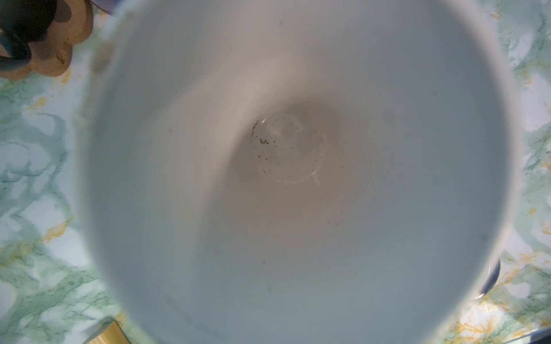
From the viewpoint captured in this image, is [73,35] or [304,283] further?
[73,35]

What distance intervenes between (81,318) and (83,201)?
260 millimetres

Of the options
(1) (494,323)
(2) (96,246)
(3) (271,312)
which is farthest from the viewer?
(1) (494,323)

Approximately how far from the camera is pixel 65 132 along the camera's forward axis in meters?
0.188

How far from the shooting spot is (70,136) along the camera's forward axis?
18.9 centimetres

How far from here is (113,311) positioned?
0.636 ft

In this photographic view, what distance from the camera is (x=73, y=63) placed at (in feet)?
0.614

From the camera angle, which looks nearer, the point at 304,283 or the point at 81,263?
the point at 304,283

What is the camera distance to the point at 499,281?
0.222 metres

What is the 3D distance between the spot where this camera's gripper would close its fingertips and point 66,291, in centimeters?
24.8

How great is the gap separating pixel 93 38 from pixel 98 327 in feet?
0.876

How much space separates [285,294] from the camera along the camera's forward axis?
75 millimetres

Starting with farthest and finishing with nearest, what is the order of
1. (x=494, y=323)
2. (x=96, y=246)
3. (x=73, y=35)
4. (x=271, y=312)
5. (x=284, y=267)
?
(x=494, y=323)
(x=73, y=35)
(x=284, y=267)
(x=271, y=312)
(x=96, y=246)

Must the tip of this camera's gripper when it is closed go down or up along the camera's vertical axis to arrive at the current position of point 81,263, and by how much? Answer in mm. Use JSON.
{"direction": "down", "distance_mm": 45}

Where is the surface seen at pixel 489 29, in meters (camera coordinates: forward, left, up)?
(0.215, -0.226, 0.136)

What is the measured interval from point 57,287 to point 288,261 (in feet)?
0.895

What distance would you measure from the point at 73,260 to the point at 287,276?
0.789ft

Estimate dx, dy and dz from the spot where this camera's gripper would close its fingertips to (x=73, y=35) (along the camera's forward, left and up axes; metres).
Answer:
(0.088, 0.203, 0.160)

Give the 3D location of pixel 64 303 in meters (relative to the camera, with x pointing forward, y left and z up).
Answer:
(0.190, 0.220, -0.133)

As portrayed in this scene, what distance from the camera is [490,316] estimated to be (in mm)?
222

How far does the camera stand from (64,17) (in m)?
0.180

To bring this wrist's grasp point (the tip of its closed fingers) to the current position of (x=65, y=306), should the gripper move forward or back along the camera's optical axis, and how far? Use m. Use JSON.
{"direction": "forward", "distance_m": 0.097}

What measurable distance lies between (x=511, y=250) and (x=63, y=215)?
48.2 centimetres

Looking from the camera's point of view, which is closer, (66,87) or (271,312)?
(271,312)

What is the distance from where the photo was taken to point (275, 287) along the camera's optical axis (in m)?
0.074

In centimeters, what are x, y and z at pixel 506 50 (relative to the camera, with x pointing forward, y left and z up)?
(21.7, -24.8, 11.5)

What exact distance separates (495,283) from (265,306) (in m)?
0.314
